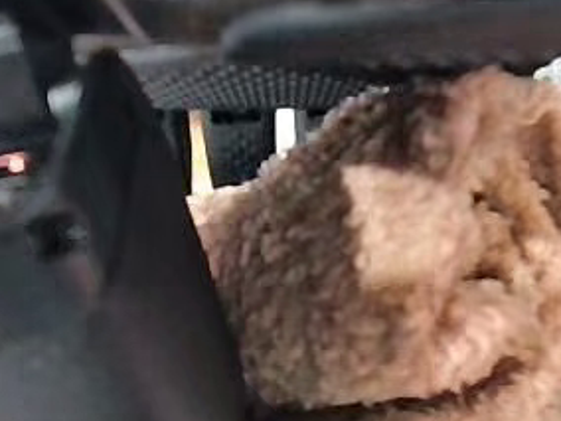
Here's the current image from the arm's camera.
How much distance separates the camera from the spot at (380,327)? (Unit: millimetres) The spot at (380,327) is at a depth of 71 millimetres.
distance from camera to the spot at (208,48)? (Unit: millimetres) The camera is separated from the spot at (208,48) by 61 millimetres.
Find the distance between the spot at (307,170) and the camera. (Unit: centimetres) The spot at (307,170) lies at roughly 8.0 centimetres from the camera.
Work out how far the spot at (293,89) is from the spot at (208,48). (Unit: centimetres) As the crow flies, the spot at (293,89) to the spot at (208,48) is 2.0 centimetres.
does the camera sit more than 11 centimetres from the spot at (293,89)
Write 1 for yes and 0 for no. 0
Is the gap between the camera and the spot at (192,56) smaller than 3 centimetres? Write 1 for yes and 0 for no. 0
